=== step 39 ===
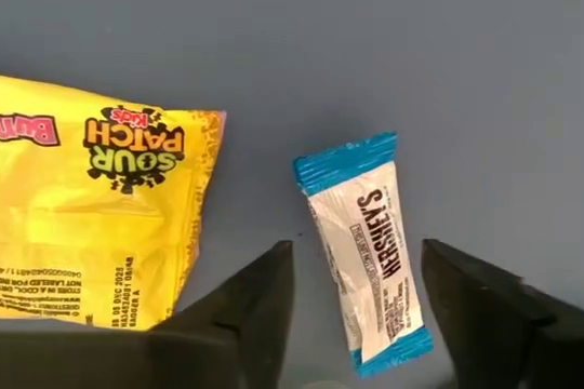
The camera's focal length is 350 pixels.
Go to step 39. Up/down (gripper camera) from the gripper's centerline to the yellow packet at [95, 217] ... Up
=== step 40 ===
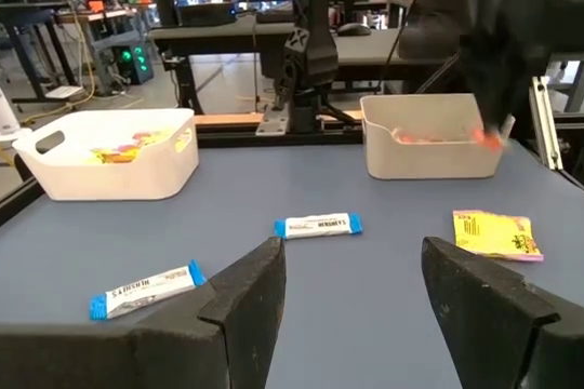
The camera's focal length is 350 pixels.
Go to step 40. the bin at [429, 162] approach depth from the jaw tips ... 356 mm
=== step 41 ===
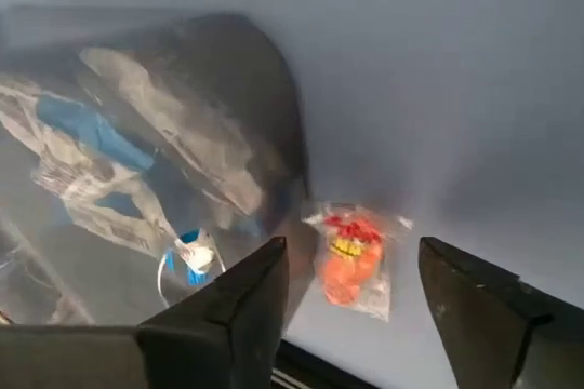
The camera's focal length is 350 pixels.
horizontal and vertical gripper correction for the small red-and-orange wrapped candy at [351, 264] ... 0 mm left; 9 mm down
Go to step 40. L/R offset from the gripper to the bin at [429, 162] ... 128 mm right
